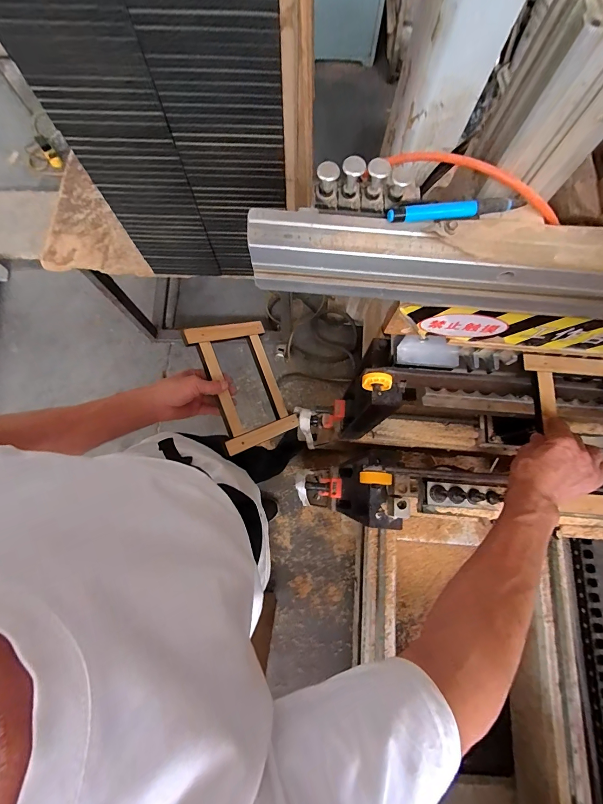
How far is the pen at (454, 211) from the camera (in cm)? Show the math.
Opposite edges: (386, 216), (522, 205)
Physical size across the line of sight ≈ 12.2 cm
Size in pixels = √((522 - 386)² + (216 - 205)²) = 136 px
Focal length ≈ 330 px
Depth = focal length · physical size / size in pixels = 330 · 12.2 / 136 = 29.6 cm
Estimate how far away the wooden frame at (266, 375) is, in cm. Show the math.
Opposite edges: (213, 325), (261, 445)
Physical size across the line of sight ≈ 25.4 cm
Size in pixels = √((261 - 213)² + (445 - 325)²) = 129 px
Depth = focal length · physical size / size in pixels = 330 · 25.4 / 129 = 65.0 cm
